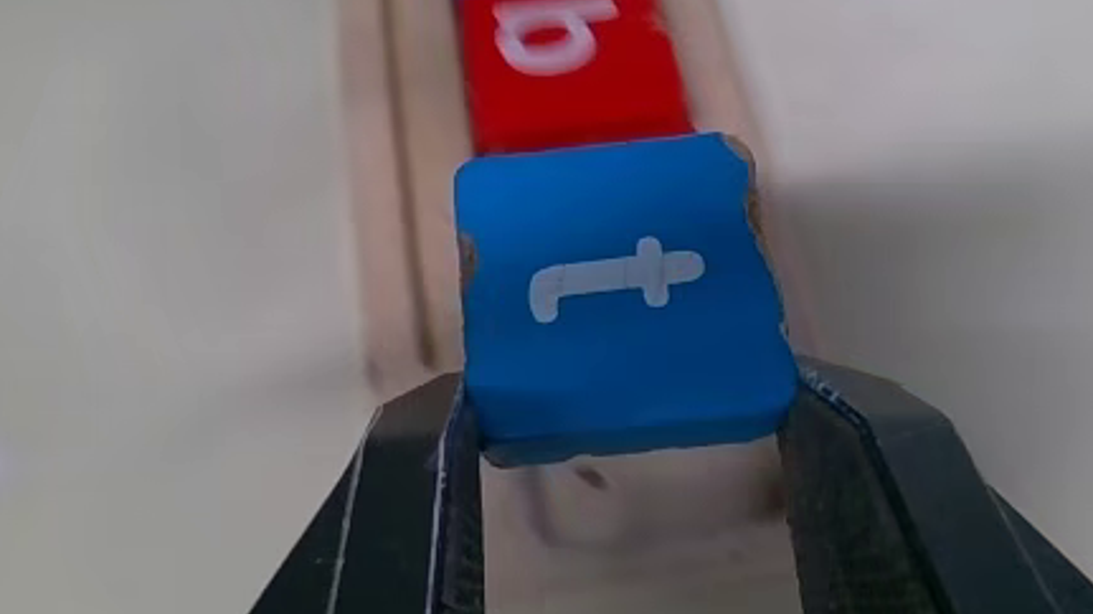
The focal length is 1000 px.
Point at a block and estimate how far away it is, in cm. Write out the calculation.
Location: (622, 305)
Edges: (466, 315), (771, 282)
Span in pixels = sqrt((771 - 466)^2 + (315 - 282)^2) = 307 px
Physical span: about 3.1 cm
Depth = focal length * physical span / span in pixels = 1000 * 3.1 / 307 = 10.1 cm
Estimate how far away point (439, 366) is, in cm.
12.9
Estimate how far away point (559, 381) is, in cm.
9.7
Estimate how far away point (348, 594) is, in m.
0.07
